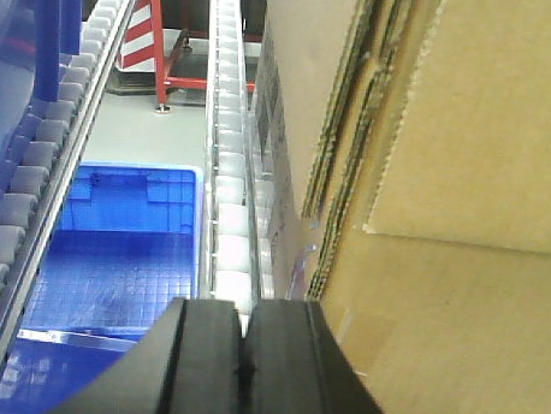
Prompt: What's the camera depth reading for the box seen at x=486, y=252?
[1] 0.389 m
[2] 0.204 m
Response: 2

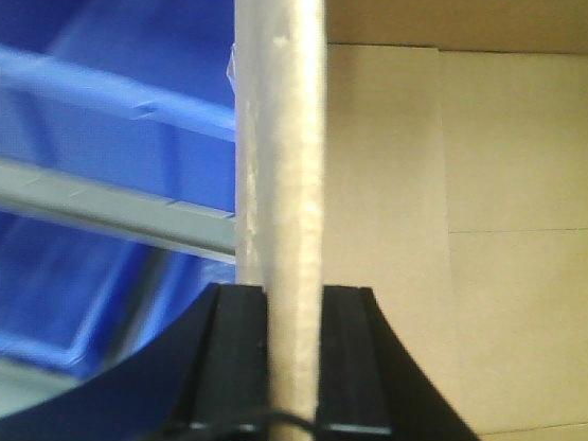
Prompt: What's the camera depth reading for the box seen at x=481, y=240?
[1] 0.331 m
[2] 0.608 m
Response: 1

